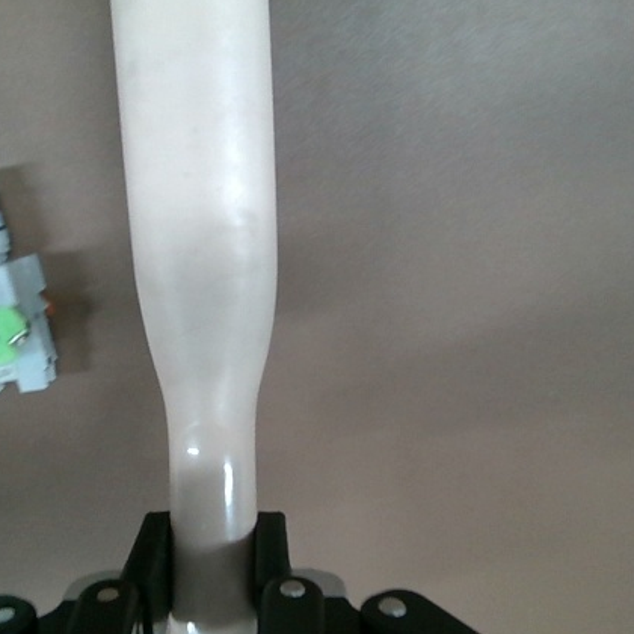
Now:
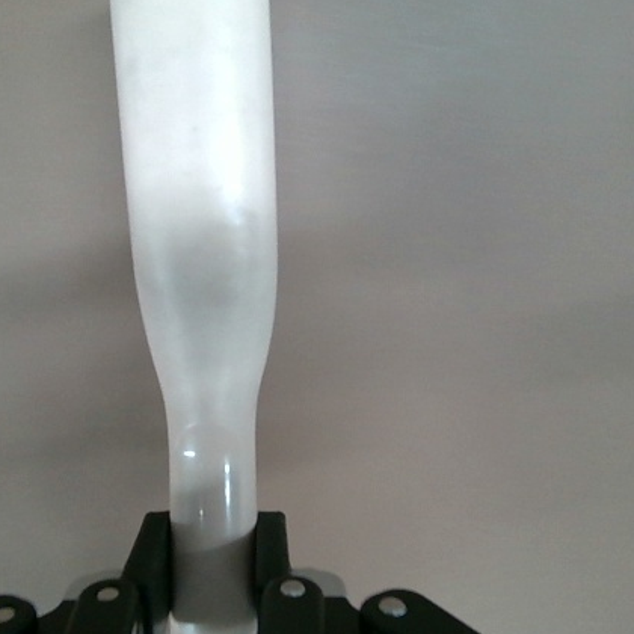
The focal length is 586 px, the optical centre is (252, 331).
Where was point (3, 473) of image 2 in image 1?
[583, 327]
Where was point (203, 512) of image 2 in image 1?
moved
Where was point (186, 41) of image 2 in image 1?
moved
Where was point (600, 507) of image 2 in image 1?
out of view
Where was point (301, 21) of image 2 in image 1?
out of view
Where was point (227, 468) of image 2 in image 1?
moved
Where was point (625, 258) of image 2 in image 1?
out of view
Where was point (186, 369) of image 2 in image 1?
moved
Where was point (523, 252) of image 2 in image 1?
out of view
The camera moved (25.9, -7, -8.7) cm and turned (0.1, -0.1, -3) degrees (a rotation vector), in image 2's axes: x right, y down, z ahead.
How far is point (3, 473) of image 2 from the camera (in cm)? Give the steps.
Same point in image 1: (583, 327)
Lens distortion: small
Without the rotation = (583, 327) rotated by (-0.1, 0.1, 3) degrees = (584, 345)
Disparity in x = 584 - 3 = 581 px
Pixels from centre = 584 - 252 = 332 px
Depth = (focal length * move right - pixels from centre * move ahead) / disparity = (586 * 25.9 - 332 * (-8.7)) / 581 = (15177.4 - (-2888.4)) / 581 = 18065.8 / 581 = 31.1 cm
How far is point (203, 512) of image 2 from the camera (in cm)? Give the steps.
Same point in image 1: it moved, so can't triangulate
Depth: about 15.4 cm
